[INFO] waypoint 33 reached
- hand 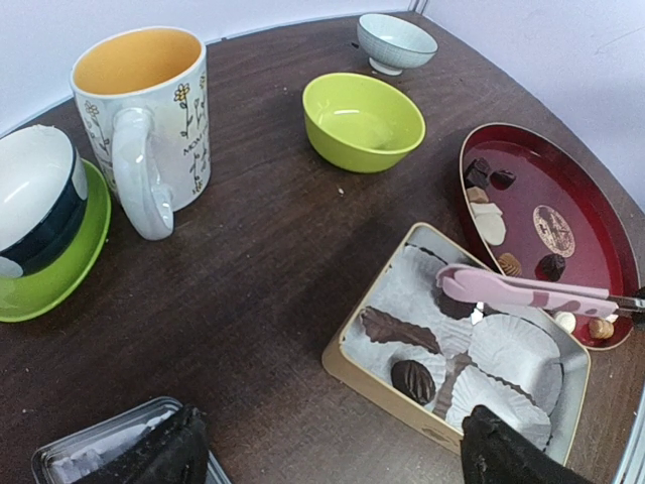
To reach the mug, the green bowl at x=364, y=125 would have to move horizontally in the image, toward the left.
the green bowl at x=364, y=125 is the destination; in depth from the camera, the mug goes farther
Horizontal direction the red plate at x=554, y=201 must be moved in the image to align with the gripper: left.
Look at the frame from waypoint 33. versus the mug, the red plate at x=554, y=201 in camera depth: farther
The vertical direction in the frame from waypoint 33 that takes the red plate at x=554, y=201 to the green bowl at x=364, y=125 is up.
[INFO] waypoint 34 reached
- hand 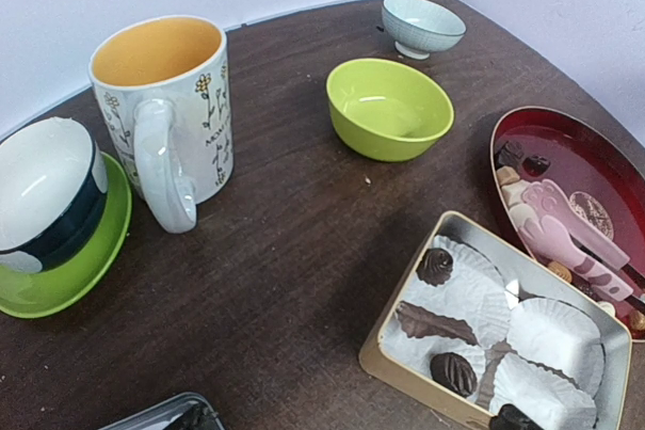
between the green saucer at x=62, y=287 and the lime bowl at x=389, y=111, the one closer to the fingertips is the green saucer.
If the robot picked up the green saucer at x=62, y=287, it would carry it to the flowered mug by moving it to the right in the frame.
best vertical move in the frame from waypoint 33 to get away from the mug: down
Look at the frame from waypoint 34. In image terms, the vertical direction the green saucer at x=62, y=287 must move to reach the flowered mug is up.
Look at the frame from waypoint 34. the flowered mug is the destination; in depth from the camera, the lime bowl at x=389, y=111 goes closer
